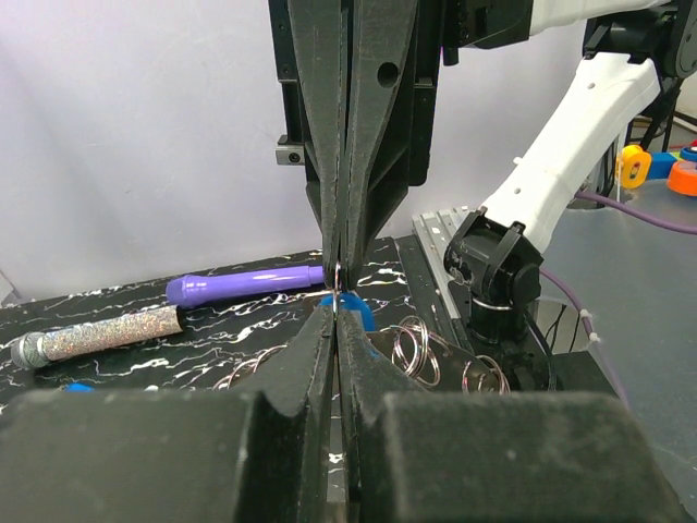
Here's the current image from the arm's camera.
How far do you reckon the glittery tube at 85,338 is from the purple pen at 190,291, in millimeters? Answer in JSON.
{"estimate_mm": 150}

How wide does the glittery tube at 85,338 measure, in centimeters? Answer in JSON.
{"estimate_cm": 3.6}

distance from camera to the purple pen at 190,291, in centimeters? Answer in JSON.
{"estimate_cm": 62.0}

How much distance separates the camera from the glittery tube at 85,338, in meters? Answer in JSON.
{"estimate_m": 0.580}

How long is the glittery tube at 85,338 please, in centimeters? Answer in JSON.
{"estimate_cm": 18.9}

